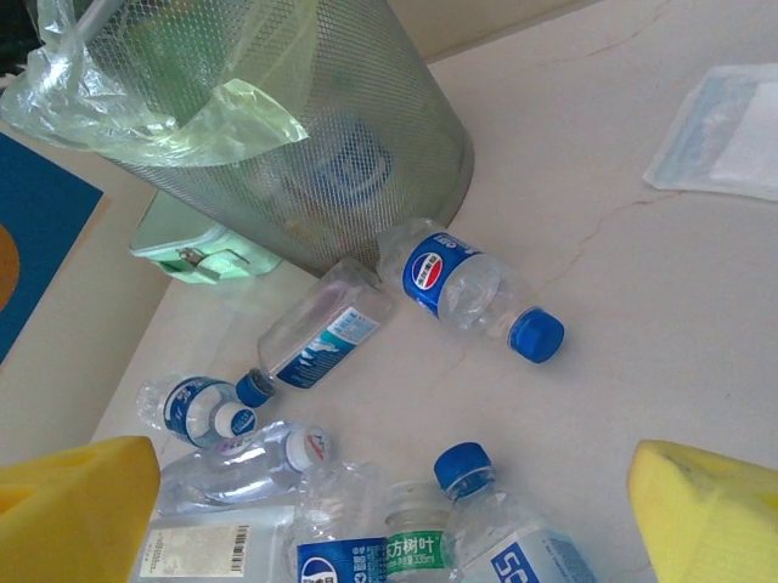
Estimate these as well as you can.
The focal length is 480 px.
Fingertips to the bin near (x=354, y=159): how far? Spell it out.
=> eleven inches
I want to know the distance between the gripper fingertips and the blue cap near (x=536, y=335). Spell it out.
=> eight inches
